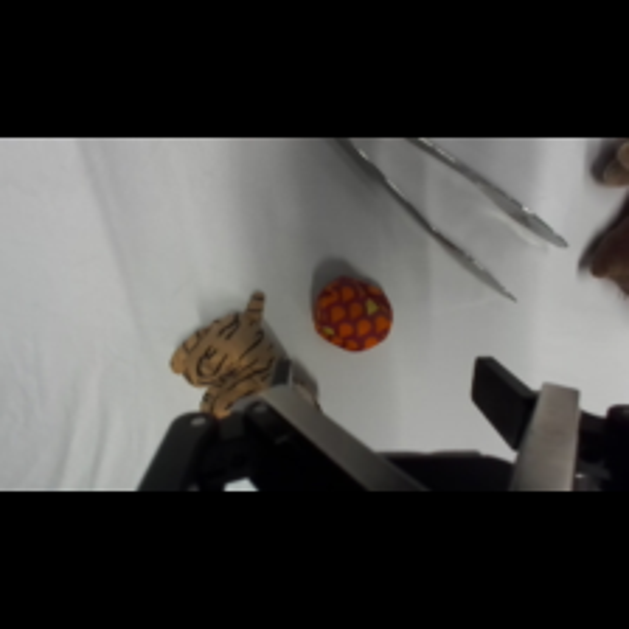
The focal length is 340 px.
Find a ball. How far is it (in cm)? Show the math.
Pixel: (352, 313)
Edge pixels: (313, 313), (391, 313)
Apparent size = 391 - 313 = 78 px
Real size: about 6.5 cm
Distance = focal length * real size / apparent size = 340 * 6.5 / 78 = 28.3 cm
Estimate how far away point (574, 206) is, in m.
0.285
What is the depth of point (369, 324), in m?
0.273
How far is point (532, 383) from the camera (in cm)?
33.4
